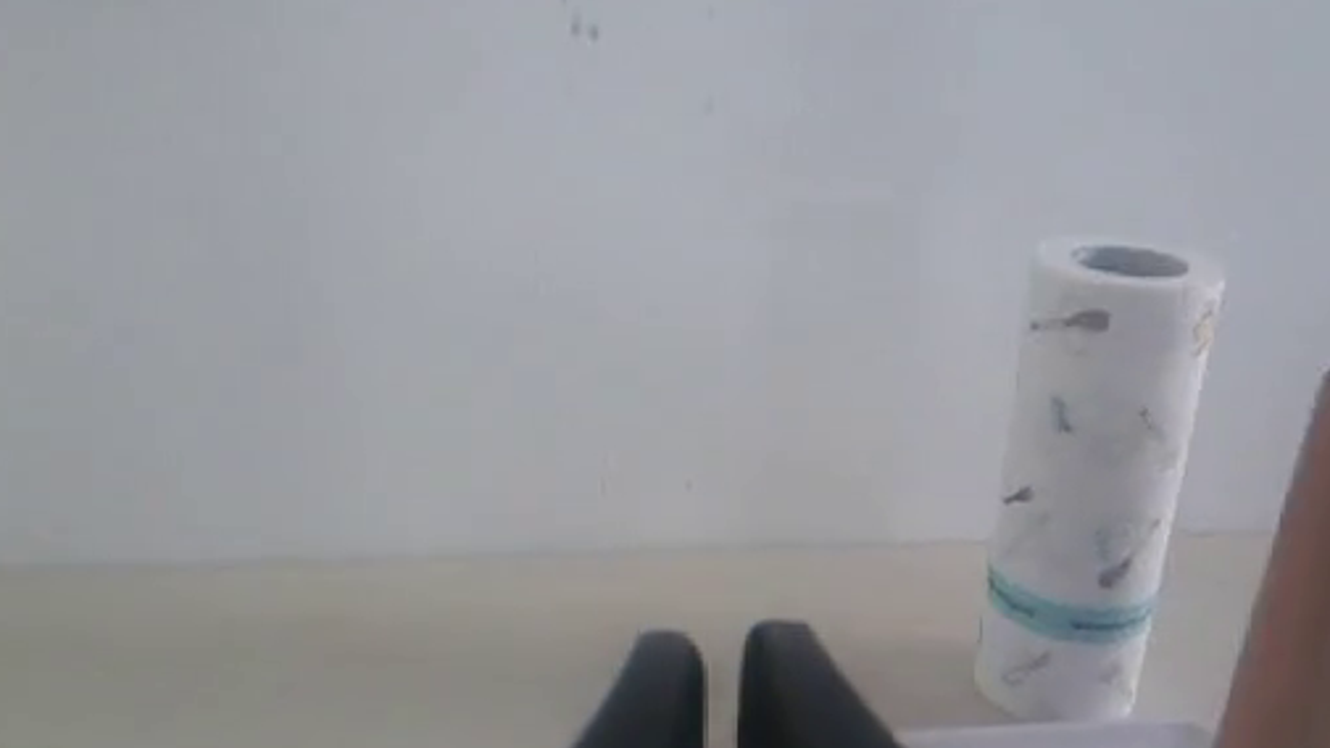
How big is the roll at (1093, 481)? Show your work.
Physical size: about 23.7 cm
Edge pixels: (1056, 718), (1132, 245)
Size in the image = sqrt((1132 - 1056)^2 + (718 - 245)^2) = 479 px
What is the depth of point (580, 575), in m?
0.774
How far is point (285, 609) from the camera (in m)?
0.721
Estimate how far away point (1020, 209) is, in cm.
74.5
